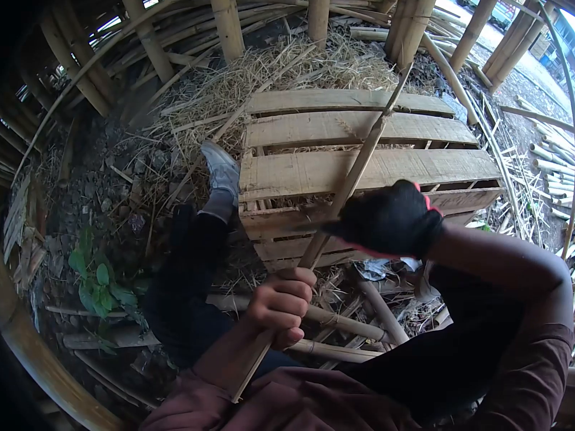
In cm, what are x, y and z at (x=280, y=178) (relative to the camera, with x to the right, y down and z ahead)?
(-1.1, -5.9, 35.5)

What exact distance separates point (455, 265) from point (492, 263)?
0.058m

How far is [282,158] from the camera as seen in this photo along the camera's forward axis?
0.378 meters

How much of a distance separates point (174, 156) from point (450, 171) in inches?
37.72

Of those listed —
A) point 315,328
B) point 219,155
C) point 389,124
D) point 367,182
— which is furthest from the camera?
point 219,155

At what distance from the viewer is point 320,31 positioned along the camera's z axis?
818 millimetres

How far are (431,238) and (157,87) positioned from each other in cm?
142.5

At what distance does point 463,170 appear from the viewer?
13.62 inches

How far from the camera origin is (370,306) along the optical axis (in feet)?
1.967

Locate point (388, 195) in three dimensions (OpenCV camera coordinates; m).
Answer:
(0.116, -0.024, 0.238)

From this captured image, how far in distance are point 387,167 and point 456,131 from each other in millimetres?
279

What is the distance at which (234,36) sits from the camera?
0.766 metres

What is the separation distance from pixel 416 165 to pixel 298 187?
23.3cm

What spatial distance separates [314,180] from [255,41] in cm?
132.8

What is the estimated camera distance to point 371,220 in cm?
24.3

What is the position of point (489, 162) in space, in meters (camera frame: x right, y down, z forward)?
(0.481, -0.129, 0.353)

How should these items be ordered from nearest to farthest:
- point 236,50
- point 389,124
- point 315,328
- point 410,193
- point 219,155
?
point 410,193 → point 389,124 → point 315,328 → point 219,155 → point 236,50

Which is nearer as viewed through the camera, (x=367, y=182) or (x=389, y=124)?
(x=367, y=182)

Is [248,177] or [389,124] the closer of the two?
[248,177]

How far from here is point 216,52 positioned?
114.4 centimetres

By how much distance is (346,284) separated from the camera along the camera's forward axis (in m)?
0.607

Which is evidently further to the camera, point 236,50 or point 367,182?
point 236,50

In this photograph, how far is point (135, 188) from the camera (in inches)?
31.59
